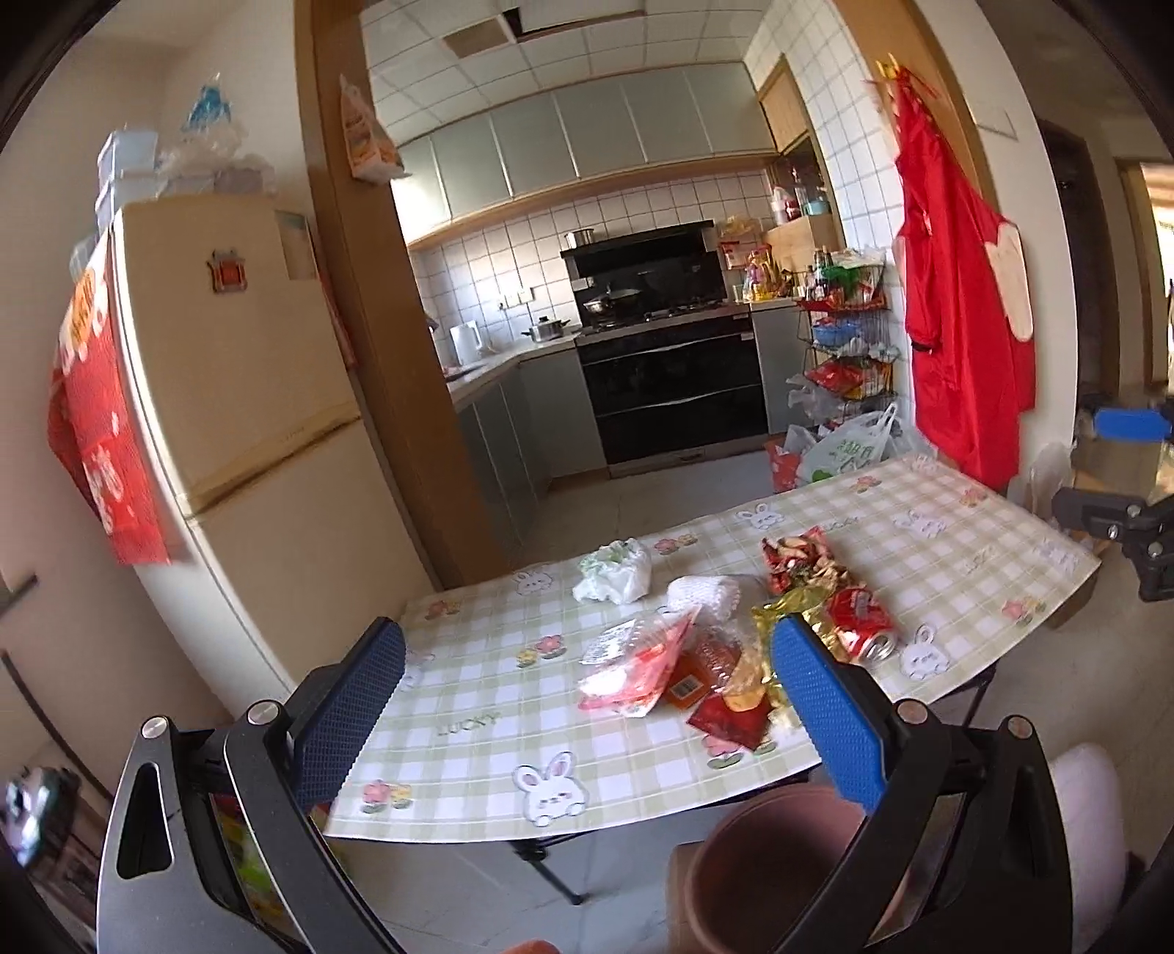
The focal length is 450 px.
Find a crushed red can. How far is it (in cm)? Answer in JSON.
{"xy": [863, 624], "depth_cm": 46.1}
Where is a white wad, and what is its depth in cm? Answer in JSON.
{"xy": [701, 595], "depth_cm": 56.5}
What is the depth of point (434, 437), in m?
1.087
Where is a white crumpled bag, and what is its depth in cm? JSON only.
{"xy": [617, 573], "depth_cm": 67.4}
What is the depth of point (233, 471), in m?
0.531
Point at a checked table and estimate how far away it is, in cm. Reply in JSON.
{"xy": [470, 734], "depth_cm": 52.2}
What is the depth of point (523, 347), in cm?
254.4
